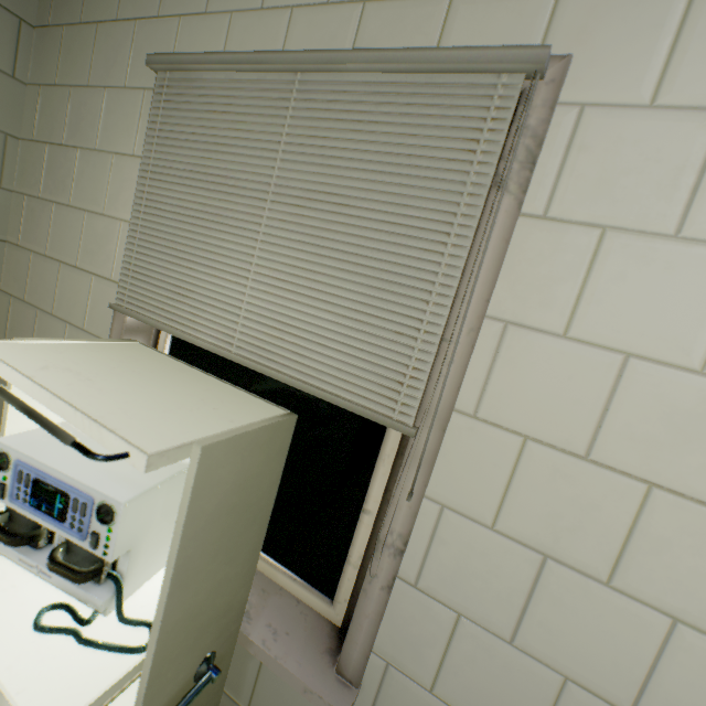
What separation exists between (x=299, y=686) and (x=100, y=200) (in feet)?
6.20

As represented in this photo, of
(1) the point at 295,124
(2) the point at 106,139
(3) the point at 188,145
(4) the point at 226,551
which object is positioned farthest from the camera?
(2) the point at 106,139

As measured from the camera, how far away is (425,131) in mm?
885

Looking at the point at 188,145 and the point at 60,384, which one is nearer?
the point at 60,384

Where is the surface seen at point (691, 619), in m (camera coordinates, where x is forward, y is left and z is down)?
(0.73, -0.70, 0.55)

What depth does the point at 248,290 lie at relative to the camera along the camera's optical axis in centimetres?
112

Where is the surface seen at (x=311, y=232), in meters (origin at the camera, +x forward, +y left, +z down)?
(1.02, 0.12, -0.35)

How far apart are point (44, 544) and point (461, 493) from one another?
3.05ft

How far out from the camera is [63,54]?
5.13ft

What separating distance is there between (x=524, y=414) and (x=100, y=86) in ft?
6.61

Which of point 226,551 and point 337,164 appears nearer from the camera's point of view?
point 226,551

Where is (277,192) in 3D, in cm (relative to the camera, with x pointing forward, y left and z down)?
(107, 23, -49)

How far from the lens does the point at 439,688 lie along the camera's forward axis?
3.09ft

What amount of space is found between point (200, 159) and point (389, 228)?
745 mm

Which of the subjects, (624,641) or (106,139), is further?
(106,139)

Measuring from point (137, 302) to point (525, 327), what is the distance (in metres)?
1.33

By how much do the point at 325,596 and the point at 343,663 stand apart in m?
0.21

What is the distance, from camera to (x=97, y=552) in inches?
25.6

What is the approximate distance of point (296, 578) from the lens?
1257 mm

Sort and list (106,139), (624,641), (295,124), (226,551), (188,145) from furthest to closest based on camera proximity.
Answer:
1. (106,139)
2. (188,145)
3. (295,124)
4. (624,641)
5. (226,551)

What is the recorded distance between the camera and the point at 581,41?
0.78m

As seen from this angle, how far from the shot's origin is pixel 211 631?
2.54 ft

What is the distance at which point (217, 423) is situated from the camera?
0.67m
